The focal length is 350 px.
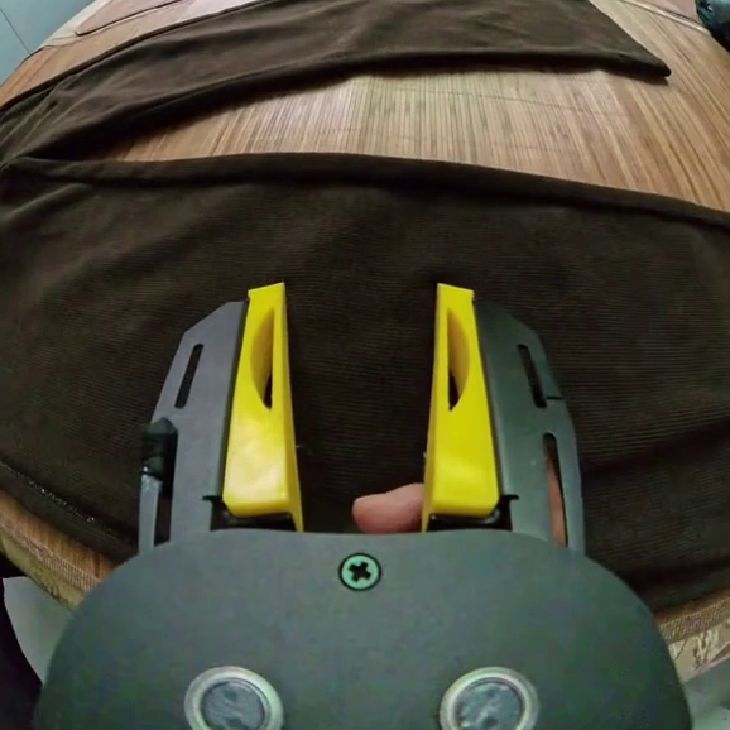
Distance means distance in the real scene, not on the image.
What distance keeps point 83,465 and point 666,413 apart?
35.9 cm

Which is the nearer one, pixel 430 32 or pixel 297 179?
pixel 297 179

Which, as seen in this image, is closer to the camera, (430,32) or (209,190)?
(209,190)

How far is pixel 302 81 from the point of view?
26.6 centimetres

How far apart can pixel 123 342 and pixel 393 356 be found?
0.172 meters

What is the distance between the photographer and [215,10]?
350 millimetres

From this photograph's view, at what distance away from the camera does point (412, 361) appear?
7.32 inches

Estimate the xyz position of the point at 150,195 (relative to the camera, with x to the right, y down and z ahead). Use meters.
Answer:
(-0.173, -0.129, 0.228)

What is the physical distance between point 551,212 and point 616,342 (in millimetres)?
98

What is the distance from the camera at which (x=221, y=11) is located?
0.332m

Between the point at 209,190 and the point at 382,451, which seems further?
the point at 209,190

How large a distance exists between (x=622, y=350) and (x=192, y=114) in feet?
1.373

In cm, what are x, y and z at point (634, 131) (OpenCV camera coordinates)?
(26.8, -21.1, 23.2)

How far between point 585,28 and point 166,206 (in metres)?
0.573

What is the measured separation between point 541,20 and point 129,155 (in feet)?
1.755

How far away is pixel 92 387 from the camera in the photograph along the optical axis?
191 millimetres

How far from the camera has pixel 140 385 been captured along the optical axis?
19.0 cm

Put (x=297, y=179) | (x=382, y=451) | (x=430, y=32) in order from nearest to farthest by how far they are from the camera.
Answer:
1. (x=382, y=451)
2. (x=297, y=179)
3. (x=430, y=32)

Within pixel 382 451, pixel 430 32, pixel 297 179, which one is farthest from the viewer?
pixel 430 32

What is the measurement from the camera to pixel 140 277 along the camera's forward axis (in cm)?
20.9

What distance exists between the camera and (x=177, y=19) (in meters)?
0.359

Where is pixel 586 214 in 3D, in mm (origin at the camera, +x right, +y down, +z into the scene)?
(159, -100, 205)

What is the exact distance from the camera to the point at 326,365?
0.187 meters
